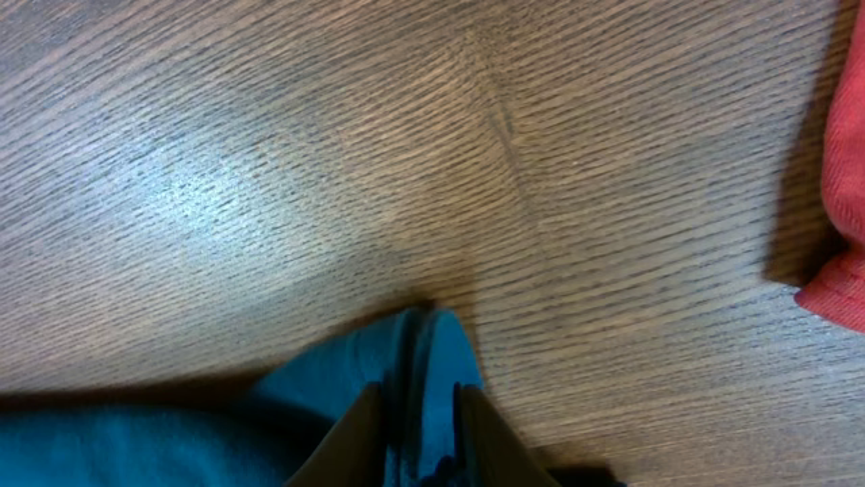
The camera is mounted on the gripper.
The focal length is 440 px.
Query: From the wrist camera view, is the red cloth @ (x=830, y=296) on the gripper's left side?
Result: no
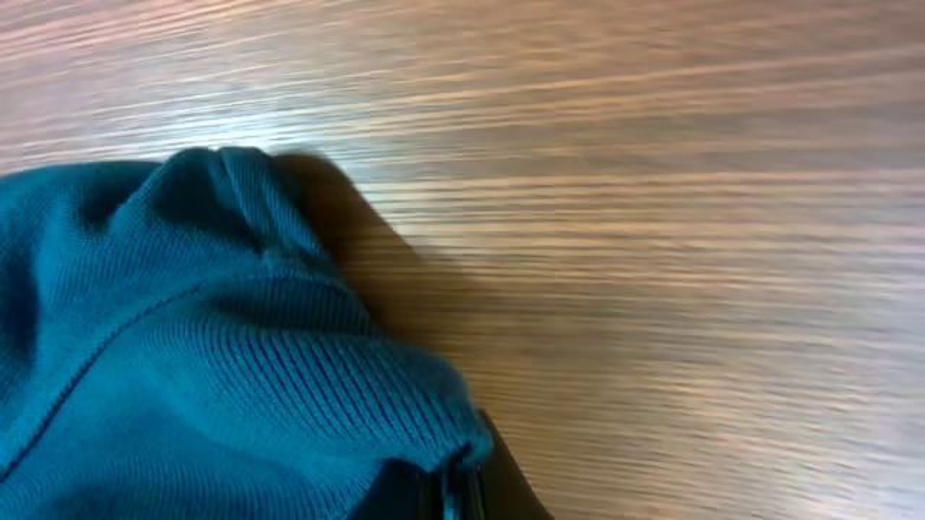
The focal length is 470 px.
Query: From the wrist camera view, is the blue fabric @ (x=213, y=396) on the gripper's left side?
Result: yes
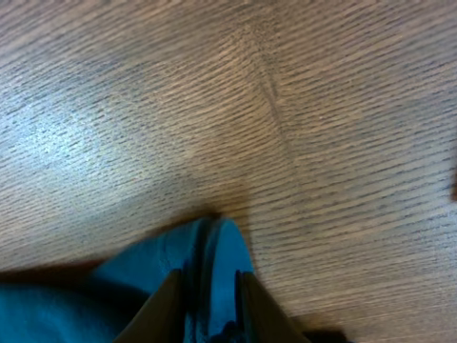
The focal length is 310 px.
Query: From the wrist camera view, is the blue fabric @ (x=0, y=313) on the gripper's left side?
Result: yes
